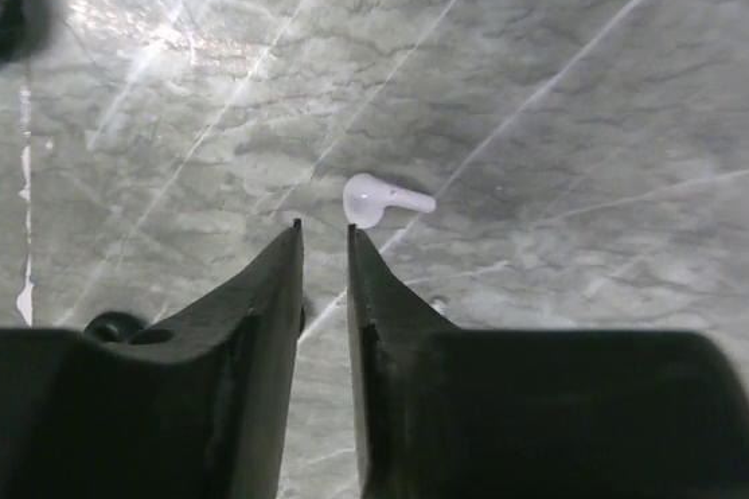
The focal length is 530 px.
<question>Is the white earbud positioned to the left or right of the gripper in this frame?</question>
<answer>right</answer>
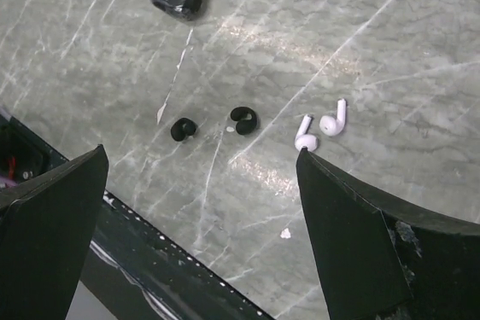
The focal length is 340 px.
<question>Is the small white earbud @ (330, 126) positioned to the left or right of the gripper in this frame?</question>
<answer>right</answer>
